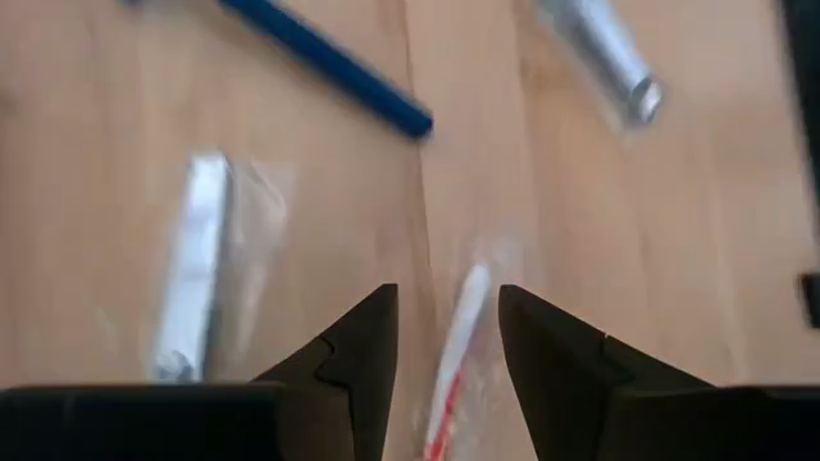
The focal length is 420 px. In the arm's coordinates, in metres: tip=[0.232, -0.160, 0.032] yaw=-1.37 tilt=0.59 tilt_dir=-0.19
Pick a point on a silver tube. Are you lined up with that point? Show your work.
Silver tube: at (602, 54)
Going straight down, the gripper lands at: (412, 310)
Offset right in the picture ~ 0.079 m
Offset up in the picture ~ 0.106 m
Picture right, in the arm's axes = (cos(yaw), sin(yaw)) = (cos(-1.37), sin(-1.37)) = (0.199, -0.980)
Picture up, in the arm's axes = (-sin(yaw), cos(yaw)) = (0.980, 0.199)
Move = offset right * picture right + offset up * picture up = 0.079 * (0.199, -0.980) + 0.106 * (0.980, 0.199) = (0.120, -0.056) m
Goal = tip + move = (0.232, -0.160) + (0.120, -0.056) = (0.352, -0.216) m
Distance to move = sqrt(0.120**2 + (-0.056)**2) = 0.132 m
Lined up (within 0.02 m)? 0.132 >= 0.02, so no
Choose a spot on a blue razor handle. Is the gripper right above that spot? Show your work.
Blue razor handle: at (336, 63)
Going straight down, the gripper lands at: (412, 310)
Offset right in the picture ~ -0.032 m
Offset up in the picture ~ 0.084 m
Picture right, in the arm's axes = (cos(yaw), sin(yaw)) = (cos(-1.37), sin(-1.37)) = (0.199, -0.980)
Picture up, in the arm's axes = (-sin(yaw), cos(yaw)) = (0.980, 0.199)
Move = offset right * picture right + offset up * picture up = -0.032 * (0.199, -0.980) + 0.084 * (0.980, 0.199) = (0.076, 0.048) m
Goal = tip + move = (0.232, -0.160) + (0.076, 0.048) = (0.308, -0.112) m
Distance to move = sqrt(0.076**2 + 0.048**2) = 0.090 m
Lined up (within 0.02 m)? 0.090 >= 0.02, so no
